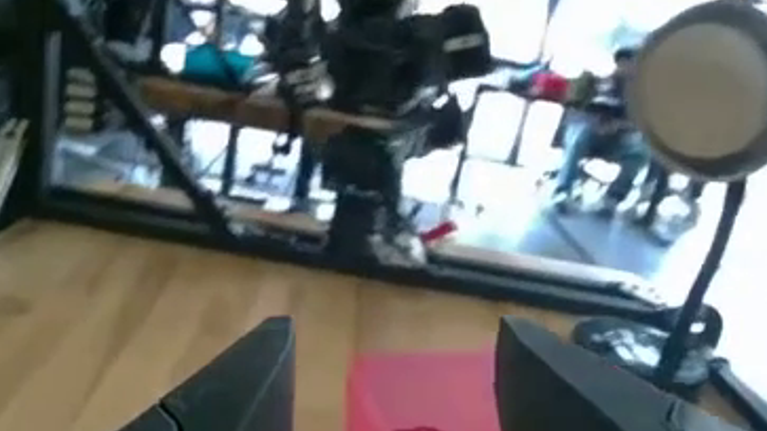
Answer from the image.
Input: i need the depth for the pink bin seen at column 427, row 387
(A) 11 cm
(B) 23 cm
(C) 6 cm
(D) 48 cm
Output: D
Input: so is the pink bin seen at column 427, row 387 left of the tool tip or what
(A) No
(B) Yes
Output: A
Input: In the picture from the camera on the wrist, what's the up/down difference between the pink bin seen at column 427, row 387 and the gripper's direction line?
(A) 21 cm up
(B) 21 cm down
Output: B
